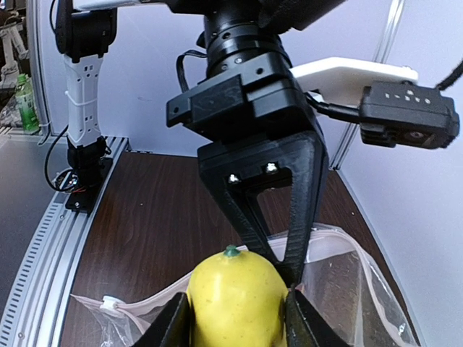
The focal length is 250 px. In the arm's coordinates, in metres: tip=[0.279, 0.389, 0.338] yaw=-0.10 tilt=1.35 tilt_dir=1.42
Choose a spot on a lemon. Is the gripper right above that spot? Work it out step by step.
Lemon: at (236, 299)
Spot straight below the gripper: (239, 303)
Gap right in the image ≈ -0.004 m
Gap up in the image ≈ -0.005 m
Image right, in the arm's axes = (cos(yaw), sin(yaw)) = (cos(-0.10), sin(-0.10)) = (0.995, -0.100)
Image up, in the arm's axes = (-sin(yaw), cos(yaw)) = (0.100, 0.995)
Move = gap right · image right + gap up · image up = -0.004 · (0.995, -0.100) + (-0.005) · (0.100, 0.995) = (-0.004, -0.005) m
Goal = tip + move = (0.279, 0.389) + (-0.004, -0.005) = (0.275, 0.384) m
Distance to move = √((-0.004)² + (-0.005)²) = 0.006 m
Lined up (within 0.02 m)? 0.006 < 0.02, so yes
